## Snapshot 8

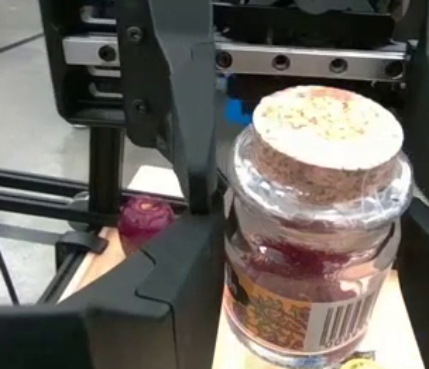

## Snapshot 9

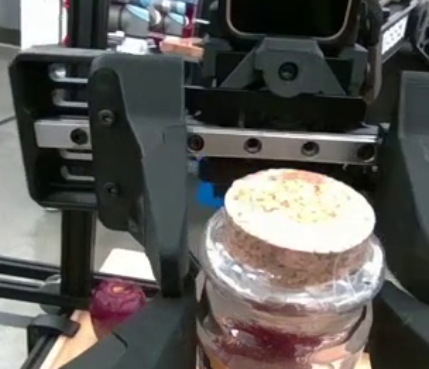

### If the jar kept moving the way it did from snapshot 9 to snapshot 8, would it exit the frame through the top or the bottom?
The top

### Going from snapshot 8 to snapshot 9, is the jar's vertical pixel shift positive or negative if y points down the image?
Positive

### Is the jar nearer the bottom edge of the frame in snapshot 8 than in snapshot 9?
No

